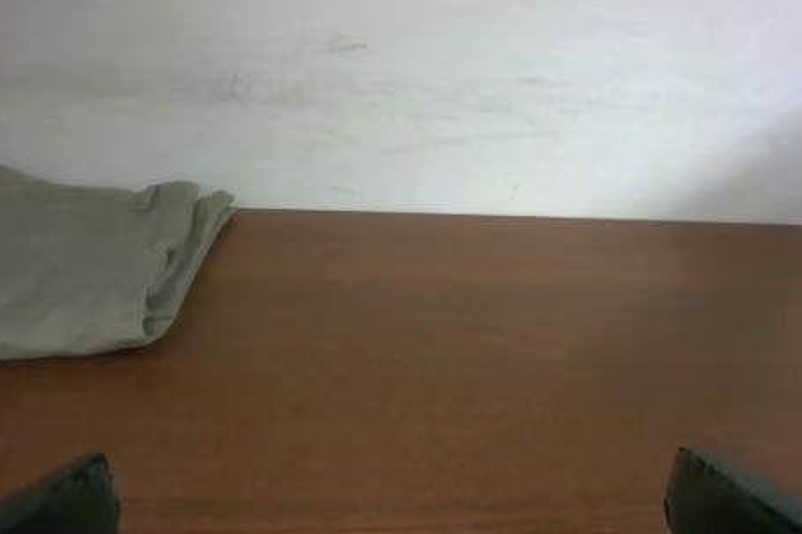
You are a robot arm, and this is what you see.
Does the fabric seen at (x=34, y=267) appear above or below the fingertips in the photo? above
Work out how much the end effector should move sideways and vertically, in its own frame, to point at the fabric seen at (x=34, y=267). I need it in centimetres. 28.4 left / 11.5 down
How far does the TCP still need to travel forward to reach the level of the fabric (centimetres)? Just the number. 32.9
